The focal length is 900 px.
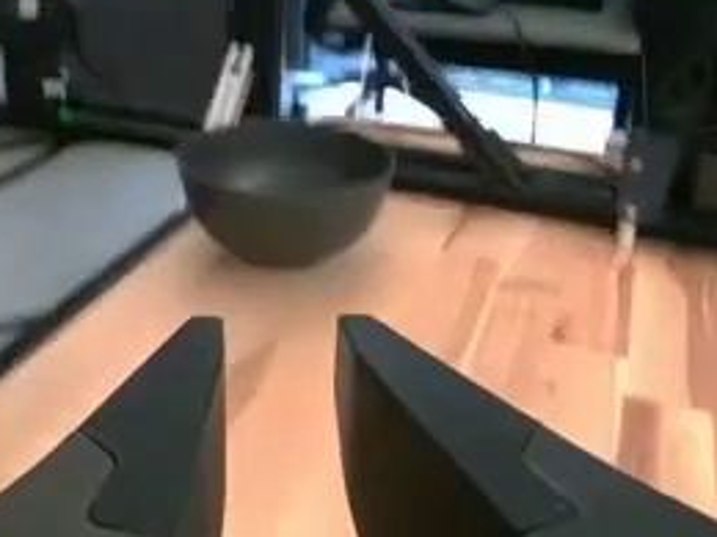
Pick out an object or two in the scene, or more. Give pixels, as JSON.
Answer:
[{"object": "matte dark bowl", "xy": [285, 191]}]

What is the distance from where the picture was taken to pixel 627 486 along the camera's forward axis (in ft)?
0.231

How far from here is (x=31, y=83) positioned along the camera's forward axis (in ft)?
2.746

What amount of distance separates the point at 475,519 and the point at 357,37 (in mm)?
728

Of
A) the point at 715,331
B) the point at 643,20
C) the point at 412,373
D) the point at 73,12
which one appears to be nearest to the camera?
the point at 412,373

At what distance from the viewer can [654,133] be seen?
2.302 ft

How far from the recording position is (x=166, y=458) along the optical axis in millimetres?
69

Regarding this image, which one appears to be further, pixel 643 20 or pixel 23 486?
pixel 643 20

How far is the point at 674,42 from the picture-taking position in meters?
1.023

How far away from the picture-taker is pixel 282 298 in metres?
0.586

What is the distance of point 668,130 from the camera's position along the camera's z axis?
0.691 metres

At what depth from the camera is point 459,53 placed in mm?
1080

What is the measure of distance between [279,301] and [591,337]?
0.191 metres

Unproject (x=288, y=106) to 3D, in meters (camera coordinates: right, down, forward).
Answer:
(-0.062, -0.141, 0.765)

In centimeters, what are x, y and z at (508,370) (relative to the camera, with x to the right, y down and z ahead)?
(8.2, 5.7, 53.4)

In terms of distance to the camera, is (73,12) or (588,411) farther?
(73,12)

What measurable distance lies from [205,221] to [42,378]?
15.4cm

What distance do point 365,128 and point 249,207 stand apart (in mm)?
303
